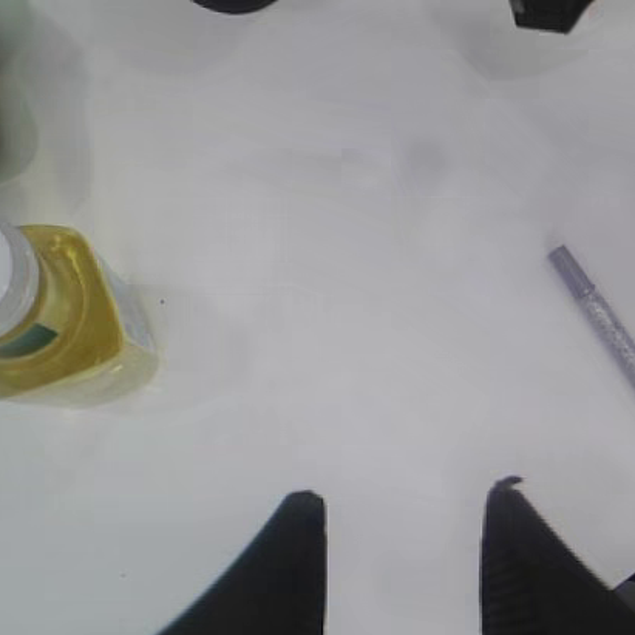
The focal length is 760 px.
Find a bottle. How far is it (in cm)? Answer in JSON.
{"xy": [31, 317], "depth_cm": 23.6}
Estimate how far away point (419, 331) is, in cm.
44.4
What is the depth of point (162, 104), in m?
0.432
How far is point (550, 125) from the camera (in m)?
0.472
